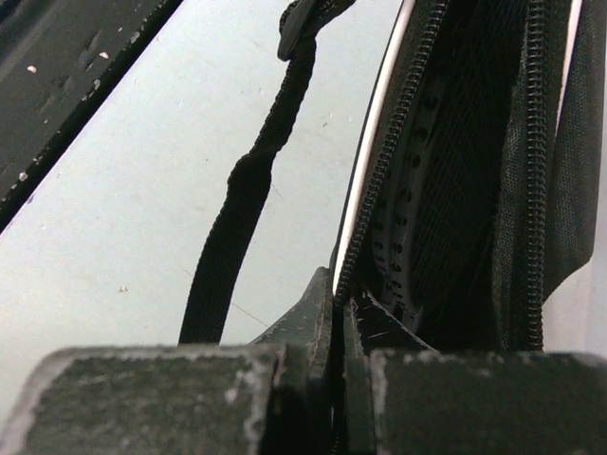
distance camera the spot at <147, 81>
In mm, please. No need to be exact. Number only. 255
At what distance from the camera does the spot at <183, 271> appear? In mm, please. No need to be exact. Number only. 258
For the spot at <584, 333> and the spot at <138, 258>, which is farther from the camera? spot at <584, 333>
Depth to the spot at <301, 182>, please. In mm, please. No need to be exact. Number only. 270
